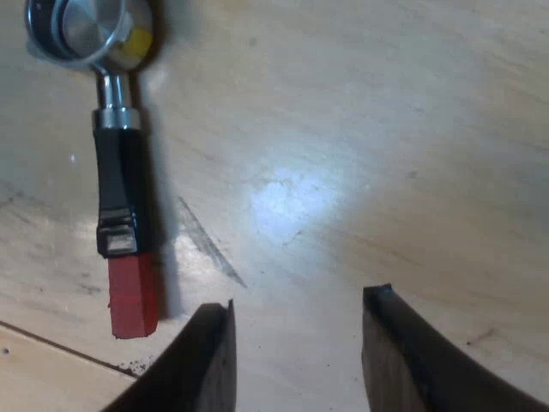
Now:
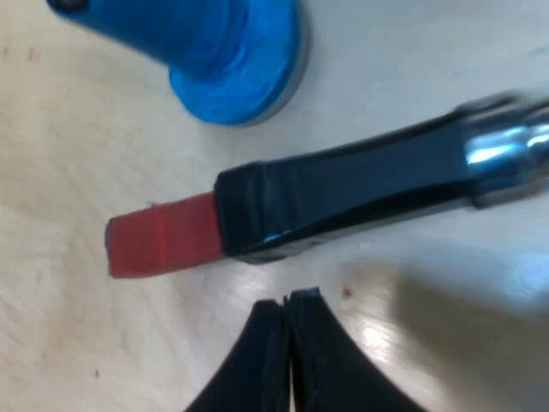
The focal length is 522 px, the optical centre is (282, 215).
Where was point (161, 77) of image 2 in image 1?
out of view
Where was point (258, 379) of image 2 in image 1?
on the gripper
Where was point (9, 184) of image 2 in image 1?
out of view
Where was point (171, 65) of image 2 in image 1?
out of view
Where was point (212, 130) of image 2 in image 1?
out of view
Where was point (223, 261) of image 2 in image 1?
out of view
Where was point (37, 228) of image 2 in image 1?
out of view
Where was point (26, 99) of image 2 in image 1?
out of view
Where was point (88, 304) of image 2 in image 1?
out of view
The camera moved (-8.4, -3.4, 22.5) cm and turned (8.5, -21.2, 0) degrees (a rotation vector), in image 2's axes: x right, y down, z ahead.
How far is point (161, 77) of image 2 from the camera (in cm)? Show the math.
Same point in image 1: out of view, so can't triangulate
Estimated depth ≈ 20.0 cm
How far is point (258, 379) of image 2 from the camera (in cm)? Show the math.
Same point in image 1: it moves with the camera, so can't triangulate
Estimated depth ≈ 7.9 cm
